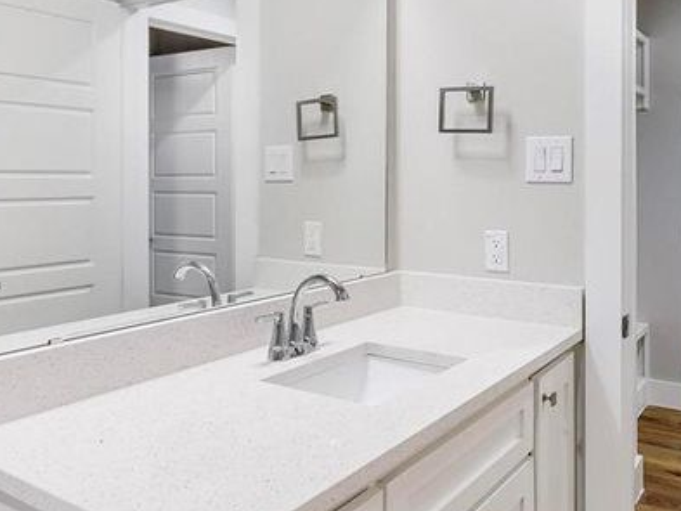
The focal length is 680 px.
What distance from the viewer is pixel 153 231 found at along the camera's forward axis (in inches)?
58.8

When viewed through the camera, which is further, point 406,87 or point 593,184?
point 406,87

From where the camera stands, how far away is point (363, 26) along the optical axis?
1.97 m

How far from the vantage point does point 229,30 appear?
162cm

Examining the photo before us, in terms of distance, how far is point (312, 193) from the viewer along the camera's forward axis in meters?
1.88

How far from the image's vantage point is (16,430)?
116 cm

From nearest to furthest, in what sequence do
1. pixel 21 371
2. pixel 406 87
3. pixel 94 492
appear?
pixel 94 492, pixel 21 371, pixel 406 87

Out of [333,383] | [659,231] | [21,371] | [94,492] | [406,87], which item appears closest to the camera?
[94,492]

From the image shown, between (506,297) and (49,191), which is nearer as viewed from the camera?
(49,191)

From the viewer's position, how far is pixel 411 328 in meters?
1.85

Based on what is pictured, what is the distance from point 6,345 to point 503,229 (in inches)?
48.6

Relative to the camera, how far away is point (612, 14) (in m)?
1.63

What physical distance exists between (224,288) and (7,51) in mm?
698

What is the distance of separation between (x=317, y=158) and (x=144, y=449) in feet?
3.31

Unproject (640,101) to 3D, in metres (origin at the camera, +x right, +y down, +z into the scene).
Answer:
(1.75, -0.90, 3.75)

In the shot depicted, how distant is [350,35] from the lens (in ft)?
6.37

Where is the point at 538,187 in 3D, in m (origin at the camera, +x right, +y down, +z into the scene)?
(0.55, -0.19, 1.82)

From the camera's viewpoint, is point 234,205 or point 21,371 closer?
point 21,371

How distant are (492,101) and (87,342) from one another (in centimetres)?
120

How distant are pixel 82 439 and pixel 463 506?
0.65m

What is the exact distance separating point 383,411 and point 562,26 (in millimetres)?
1144

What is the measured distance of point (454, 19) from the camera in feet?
6.30

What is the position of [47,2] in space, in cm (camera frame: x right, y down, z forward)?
(-53, -47, 125)
